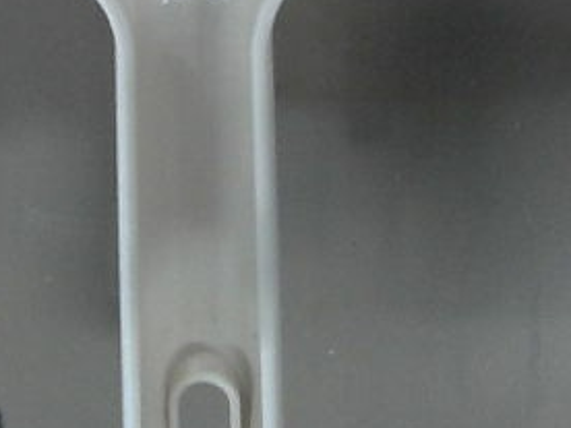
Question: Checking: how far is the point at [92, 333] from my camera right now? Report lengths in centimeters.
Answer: 27.5 cm

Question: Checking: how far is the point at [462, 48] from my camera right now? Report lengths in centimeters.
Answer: 25.4 cm

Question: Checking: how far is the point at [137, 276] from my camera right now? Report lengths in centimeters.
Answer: 18.7 cm

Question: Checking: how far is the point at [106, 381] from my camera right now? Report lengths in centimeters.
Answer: 27.9 cm

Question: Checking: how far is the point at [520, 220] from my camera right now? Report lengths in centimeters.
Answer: 26.9 cm

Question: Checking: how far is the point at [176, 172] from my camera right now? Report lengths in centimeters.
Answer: 18.9 cm

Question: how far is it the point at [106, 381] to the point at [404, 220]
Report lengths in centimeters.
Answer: 9.7 cm

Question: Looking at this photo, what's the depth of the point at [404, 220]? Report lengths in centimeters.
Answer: 26.8 cm

